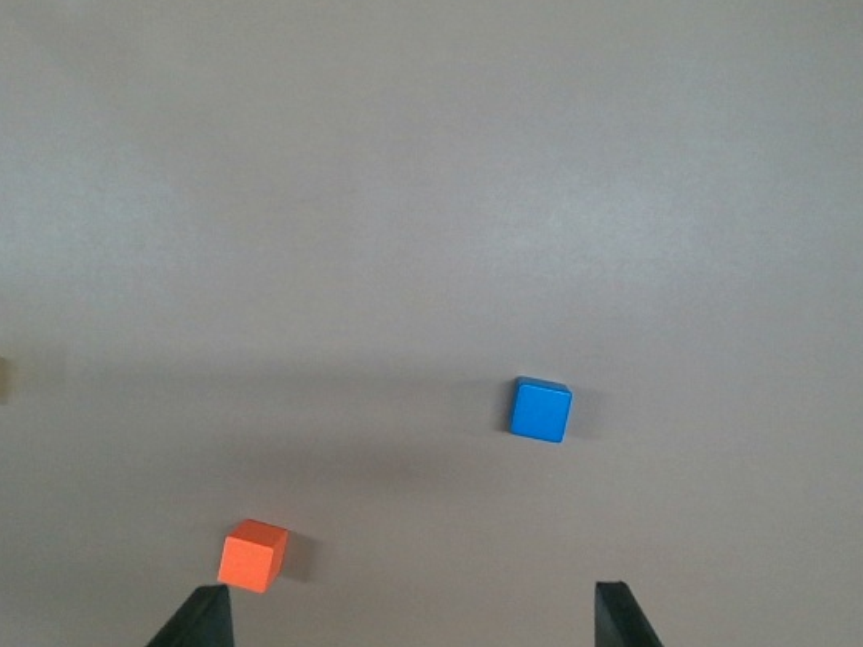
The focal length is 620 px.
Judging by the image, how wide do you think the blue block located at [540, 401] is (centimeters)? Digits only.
5.0
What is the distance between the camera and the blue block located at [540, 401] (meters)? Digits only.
0.576
